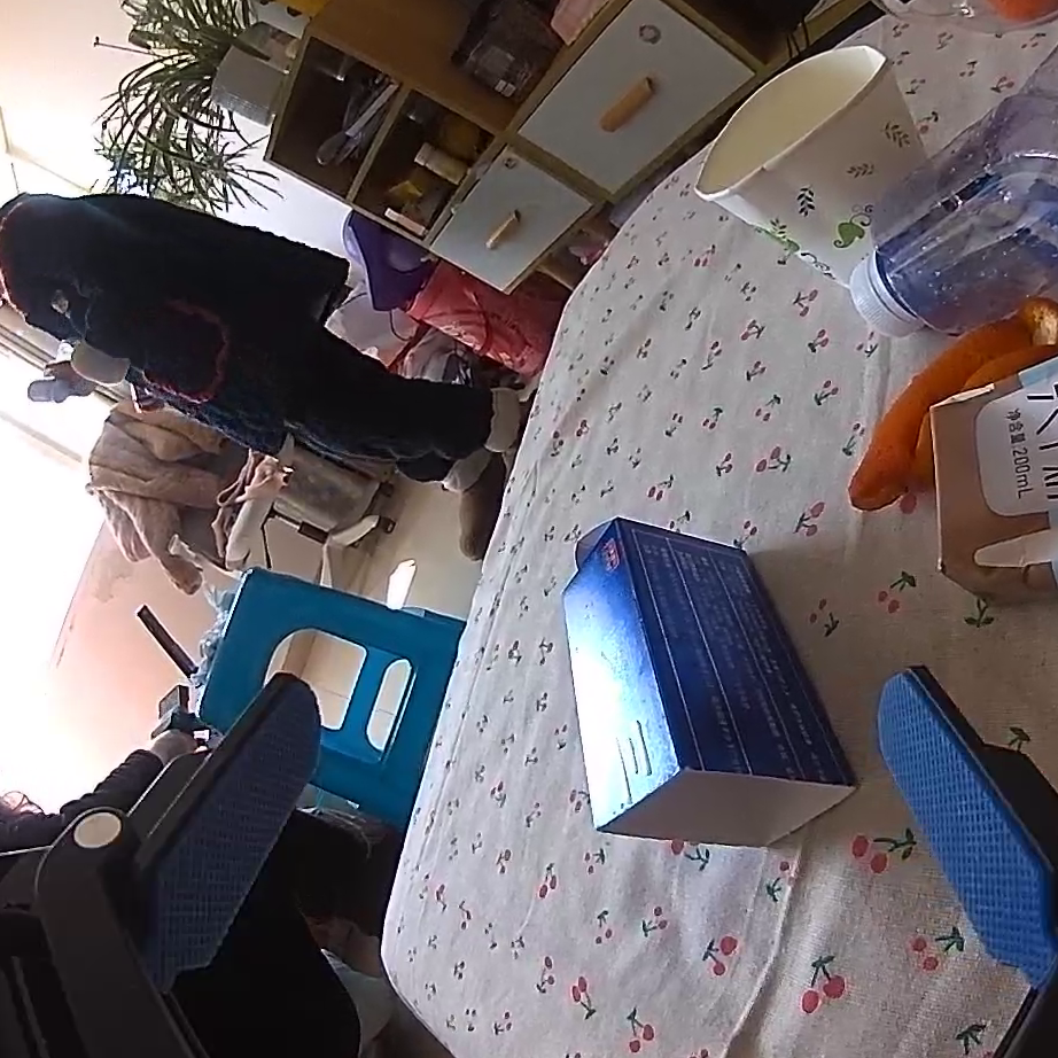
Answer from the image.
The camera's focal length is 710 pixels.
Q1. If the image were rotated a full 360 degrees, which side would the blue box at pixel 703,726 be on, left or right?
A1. right

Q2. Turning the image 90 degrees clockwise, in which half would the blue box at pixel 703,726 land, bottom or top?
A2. bottom

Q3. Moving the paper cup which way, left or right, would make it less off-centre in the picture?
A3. left

